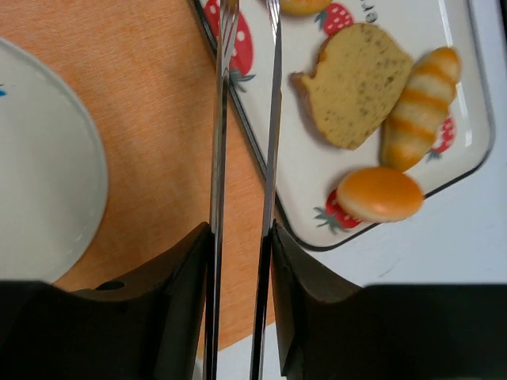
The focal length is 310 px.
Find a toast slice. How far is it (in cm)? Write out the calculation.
Pixel: (360, 83)
Edge pixels: (316, 126), (388, 33)
Span in the image = √((388 - 316)² + (126 - 33)²) = 118 px
Actual span ≈ 10.8 cm
Depth = focal length · actual span / span in the image = 310 · 10.8 / 118 = 28.4 cm
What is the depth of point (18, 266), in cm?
24.1
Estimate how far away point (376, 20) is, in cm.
29.8
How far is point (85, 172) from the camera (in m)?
0.24
